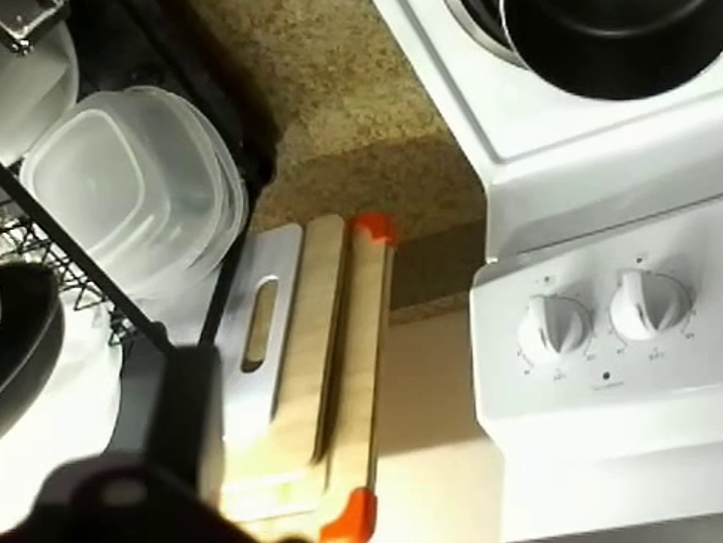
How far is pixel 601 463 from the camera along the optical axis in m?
0.804

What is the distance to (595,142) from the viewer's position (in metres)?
0.934

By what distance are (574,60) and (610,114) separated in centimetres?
10.5

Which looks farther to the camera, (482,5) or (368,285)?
(368,285)

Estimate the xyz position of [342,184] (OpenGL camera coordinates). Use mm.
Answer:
(-20, 87, -1086)

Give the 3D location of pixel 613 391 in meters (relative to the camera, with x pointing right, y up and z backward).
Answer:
(0.175, -0.084, -0.770)

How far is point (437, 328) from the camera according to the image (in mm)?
1029

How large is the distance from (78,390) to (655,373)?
0.428 metres

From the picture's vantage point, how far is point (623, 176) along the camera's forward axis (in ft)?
3.012

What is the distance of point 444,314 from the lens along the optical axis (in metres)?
1.031

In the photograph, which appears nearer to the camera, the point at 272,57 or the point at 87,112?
the point at 87,112

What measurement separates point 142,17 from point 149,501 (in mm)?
826

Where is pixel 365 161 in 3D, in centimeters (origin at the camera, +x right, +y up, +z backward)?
(0.3, 10.6, -105.6)

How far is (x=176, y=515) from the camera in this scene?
111 millimetres

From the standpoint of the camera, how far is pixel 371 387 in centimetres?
85.1

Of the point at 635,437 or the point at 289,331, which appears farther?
the point at 289,331

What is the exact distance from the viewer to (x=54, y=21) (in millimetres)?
773

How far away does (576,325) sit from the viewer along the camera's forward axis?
81.2 centimetres

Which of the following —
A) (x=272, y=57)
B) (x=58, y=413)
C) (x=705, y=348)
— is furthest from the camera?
(x=272, y=57)

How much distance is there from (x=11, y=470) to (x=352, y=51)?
453 mm

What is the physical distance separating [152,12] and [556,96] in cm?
34.0

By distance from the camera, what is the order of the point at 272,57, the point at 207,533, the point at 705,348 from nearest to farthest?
the point at 207,533
the point at 705,348
the point at 272,57

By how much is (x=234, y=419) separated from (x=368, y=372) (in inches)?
4.55
